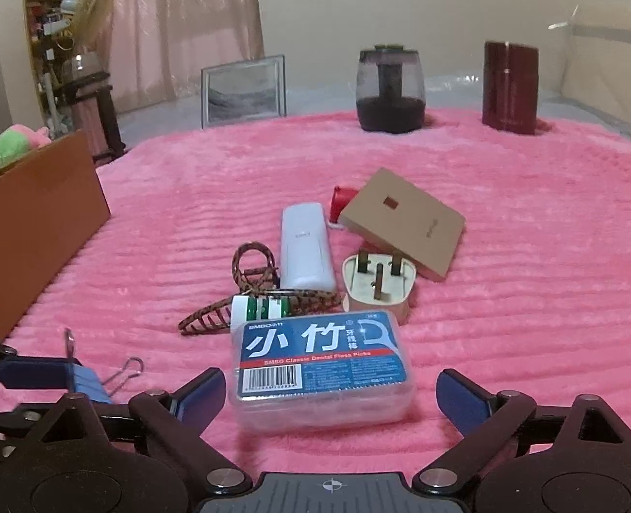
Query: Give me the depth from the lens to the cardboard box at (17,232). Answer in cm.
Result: 27.2
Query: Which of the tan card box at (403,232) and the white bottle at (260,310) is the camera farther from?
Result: tan card box
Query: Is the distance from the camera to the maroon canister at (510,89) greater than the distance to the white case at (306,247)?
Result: Yes
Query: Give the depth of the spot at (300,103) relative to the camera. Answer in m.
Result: 0.922
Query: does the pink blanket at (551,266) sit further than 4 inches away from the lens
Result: Yes
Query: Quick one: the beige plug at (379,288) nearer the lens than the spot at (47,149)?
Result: Yes
